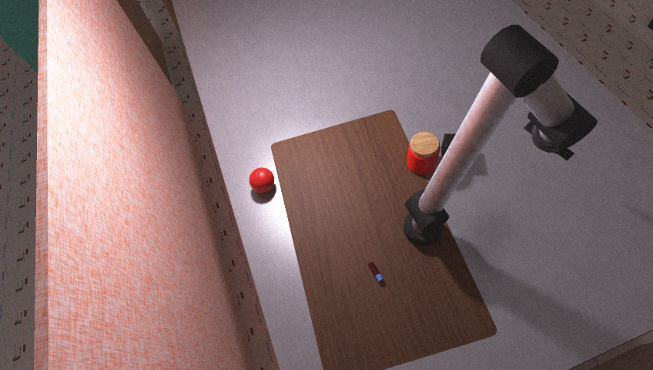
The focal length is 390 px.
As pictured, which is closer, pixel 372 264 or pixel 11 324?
pixel 372 264

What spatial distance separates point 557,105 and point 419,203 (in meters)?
0.344

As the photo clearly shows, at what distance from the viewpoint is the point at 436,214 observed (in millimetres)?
841

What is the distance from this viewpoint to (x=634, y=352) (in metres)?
1.304

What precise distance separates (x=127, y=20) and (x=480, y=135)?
1.667 m

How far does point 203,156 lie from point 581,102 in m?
1.691

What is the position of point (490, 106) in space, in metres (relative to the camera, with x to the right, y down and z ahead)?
(0.252, -0.120, 0.596)

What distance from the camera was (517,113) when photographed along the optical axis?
44.06 inches

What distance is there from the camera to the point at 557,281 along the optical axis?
2.889 feet

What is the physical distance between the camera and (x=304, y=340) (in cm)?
88.1

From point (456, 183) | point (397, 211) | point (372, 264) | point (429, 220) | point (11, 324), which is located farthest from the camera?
point (11, 324)

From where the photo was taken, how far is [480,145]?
663mm

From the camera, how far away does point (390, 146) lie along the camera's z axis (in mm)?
1114

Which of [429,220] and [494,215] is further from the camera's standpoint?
[494,215]

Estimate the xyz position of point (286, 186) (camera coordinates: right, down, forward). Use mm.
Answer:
(-114, 3, 1088)

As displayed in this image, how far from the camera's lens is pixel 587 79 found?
3.772 feet

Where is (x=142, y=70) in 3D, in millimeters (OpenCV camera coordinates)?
(-768, -478, 1615)

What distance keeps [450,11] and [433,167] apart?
0.671m

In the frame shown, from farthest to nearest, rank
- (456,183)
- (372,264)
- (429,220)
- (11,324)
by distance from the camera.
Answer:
(11,324), (372,264), (429,220), (456,183)

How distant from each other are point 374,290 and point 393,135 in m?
0.457

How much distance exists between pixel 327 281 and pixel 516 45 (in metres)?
0.646

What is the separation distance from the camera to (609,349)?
803mm

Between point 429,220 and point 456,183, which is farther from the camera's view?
point 429,220
